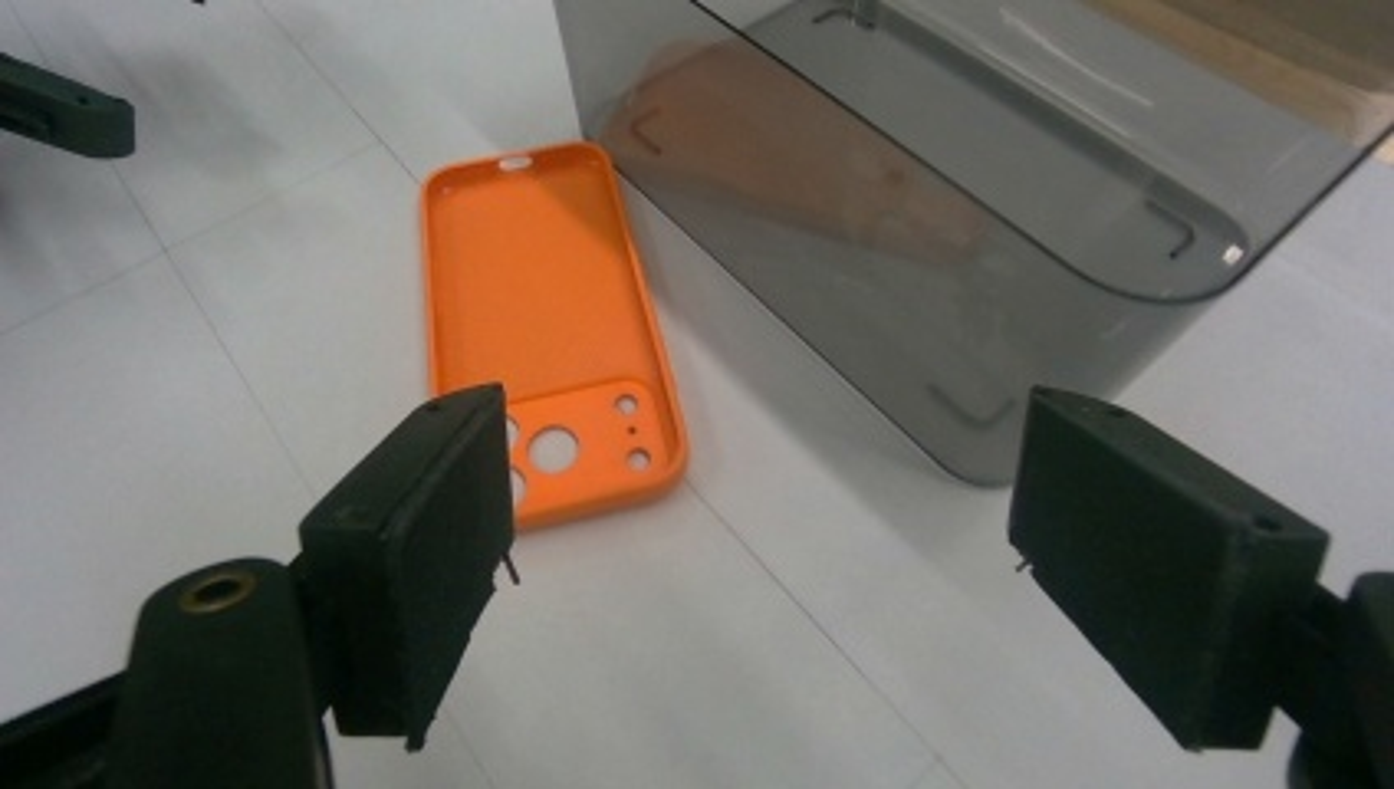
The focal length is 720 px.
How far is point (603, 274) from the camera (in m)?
0.261
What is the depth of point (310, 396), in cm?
24.1
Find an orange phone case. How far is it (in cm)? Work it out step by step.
Location: (544, 327)
Endpoints: (433, 366), (648, 304)
Apparent size = sqrt((648 - 433)^2 + (366 - 304)^2) = 224 px
Actual size: about 7.6 cm
Depth = focal length * actual size / apparent size = 720 * 7.6 / 224 = 24.4 cm
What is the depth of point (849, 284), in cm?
20.4
